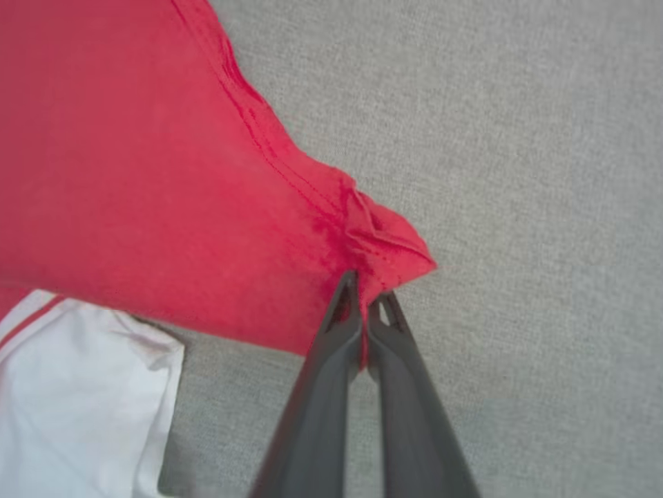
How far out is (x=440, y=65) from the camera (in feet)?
0.59

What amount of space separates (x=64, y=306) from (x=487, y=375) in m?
0.20

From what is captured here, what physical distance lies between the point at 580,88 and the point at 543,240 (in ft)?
0.31

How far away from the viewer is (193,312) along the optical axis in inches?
6.43

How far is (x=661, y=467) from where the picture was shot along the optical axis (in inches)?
6.66

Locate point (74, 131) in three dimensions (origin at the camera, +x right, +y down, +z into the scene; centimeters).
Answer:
(-12.4, -5.6, 16.6)

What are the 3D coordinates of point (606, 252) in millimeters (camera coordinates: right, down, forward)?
(150, 2, 175)

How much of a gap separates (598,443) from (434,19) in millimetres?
247

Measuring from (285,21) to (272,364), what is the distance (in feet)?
0.58

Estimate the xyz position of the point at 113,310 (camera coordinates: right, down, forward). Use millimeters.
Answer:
(-101, 29, 162)

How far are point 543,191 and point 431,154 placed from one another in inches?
2.55

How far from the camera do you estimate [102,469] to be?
0.15 m

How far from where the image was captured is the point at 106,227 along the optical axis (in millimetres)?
164

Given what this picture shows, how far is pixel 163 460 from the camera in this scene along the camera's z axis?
0.16m

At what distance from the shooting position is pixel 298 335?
0.533ft

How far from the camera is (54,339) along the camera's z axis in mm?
159

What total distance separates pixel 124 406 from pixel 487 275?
0.18m

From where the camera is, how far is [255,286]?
0.536 feet
